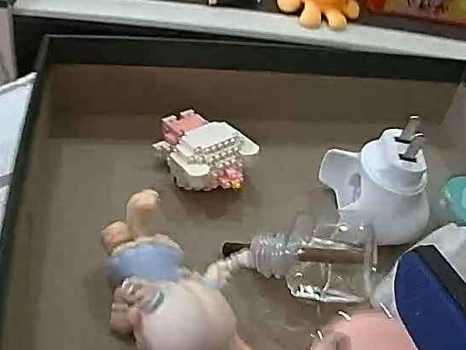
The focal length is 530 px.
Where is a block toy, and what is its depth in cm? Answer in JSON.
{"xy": [206, 156], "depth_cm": 26.9}
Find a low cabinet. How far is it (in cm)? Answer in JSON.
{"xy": [270, 14], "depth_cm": 111.2}
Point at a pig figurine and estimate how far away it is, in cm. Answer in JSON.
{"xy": [176, 306], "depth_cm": 18.5}
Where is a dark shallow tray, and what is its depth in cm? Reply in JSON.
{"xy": [13, 220], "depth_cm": 20.3}
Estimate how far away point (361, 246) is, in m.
0.23
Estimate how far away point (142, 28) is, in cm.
106.2
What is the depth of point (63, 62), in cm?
29.8
